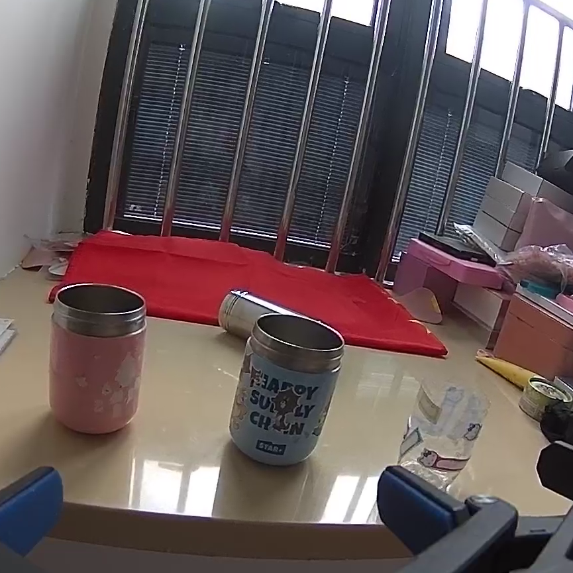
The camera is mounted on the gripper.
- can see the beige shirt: False
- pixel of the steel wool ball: No steel wool ball visible
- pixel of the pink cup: (96, 360)
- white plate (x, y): No white plate visible
